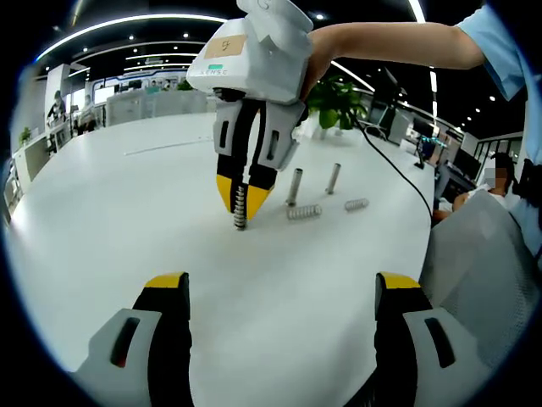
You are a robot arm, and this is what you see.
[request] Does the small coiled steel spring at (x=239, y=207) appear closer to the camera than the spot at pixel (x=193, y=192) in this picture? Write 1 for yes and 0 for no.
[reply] 1
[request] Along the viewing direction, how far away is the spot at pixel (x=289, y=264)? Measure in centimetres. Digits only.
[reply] 17.6
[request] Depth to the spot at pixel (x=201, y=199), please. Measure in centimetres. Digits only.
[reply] 24.2
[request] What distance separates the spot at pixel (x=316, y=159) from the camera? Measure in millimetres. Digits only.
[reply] 484
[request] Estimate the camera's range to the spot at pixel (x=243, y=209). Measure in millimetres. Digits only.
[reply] 193
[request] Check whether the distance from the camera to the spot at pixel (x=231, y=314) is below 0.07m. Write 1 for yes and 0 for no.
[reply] 0
